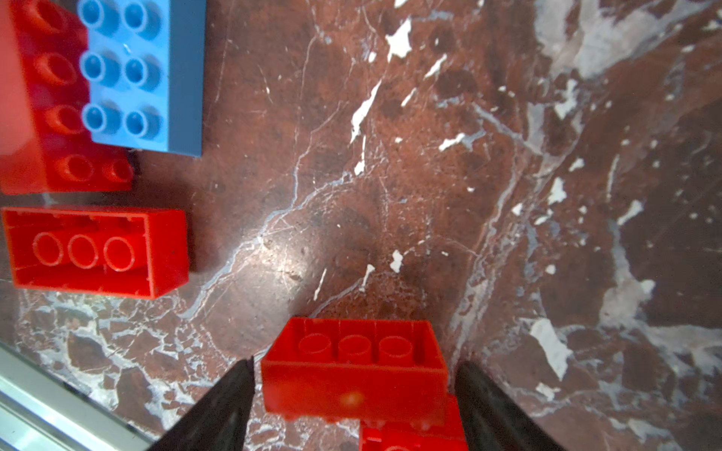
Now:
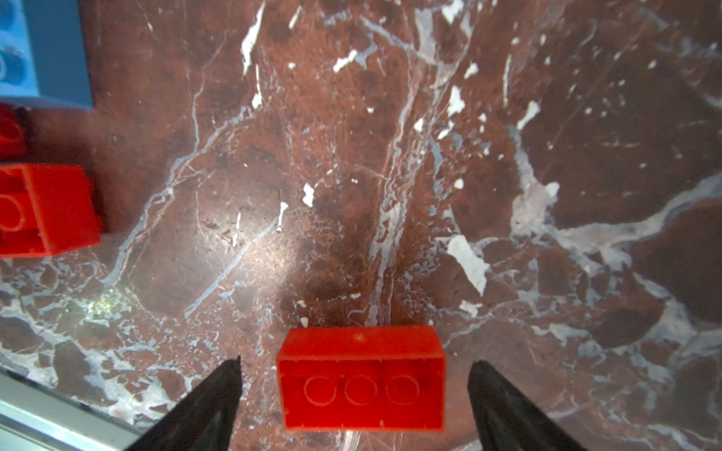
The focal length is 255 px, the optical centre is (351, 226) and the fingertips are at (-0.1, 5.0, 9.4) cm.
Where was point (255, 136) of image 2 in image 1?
[353, 200]
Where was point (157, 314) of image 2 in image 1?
[227, 354]
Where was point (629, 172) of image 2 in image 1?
out of view
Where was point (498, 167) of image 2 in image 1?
[593, 258]
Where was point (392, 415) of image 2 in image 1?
out of view
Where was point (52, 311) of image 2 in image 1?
[125, 337]
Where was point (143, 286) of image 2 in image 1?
[218, 326]
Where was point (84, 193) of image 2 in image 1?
[183, 236]
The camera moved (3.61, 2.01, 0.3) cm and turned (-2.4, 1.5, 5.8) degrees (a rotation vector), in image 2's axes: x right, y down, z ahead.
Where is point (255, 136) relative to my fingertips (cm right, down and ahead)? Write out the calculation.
Match in image 1: (353, 200)
Lens distortion: small
Corrected for the turn = (353, 200) rotated by (2.4, -1.5, -5.8) degrees = (343, 189)
Parallax in x = 343 - 255 = 88 px
Pixels from centre = 343 - 351 = -8 px
Depth = (focal length * move right - pixels from centre * move ahead) / parallax = (255 * 3.61 - (-8) * 0.3) / 88 = (920.55 - (-2.4)) / 88 = 922.95 / 88 = 10.5 cm
Right of the camera ~ -3.9 cm
Down from the camera ~ -3.5 cm
Offset = (right, down, depth) - fingertips = (-3.9, -3.5, 10.5) - (-0.1, 5.0, 9.4) = (-3.8, -8.5, 1.1) cm
Would the fingertips close on that exact spot? no
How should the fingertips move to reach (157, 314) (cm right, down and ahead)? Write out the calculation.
Match in image 1: (227, 354)
Lens distortion: small
Corrected for the turn = (227, 354) rotated by (2.4, -1.5, -5.8) degrees = (234, 354)
Parallax in x = 234 - 157 = 77 px
Pixels from centre = 234 - 351 = -117 px
Depth = (focal length * move right - pixels from centre * move ahead) / parallax = (255 * 3.61 - (-117) * 0.3) / 77 = (920.55 - (-35.1)) / 77 = 955.65 / 77 = 12.4 cm
Right of the camera ~ -9.5 cm
Down from the camera ~ 4.0 cm
Offset = (right, down, depth) - fingertips = (-9.5, 4.0, 12.4) - (-0.1, 5.0, 9.4) = (-9.4, -1.0, 3.0) cm
Would the fingertips close on that exact spot? no
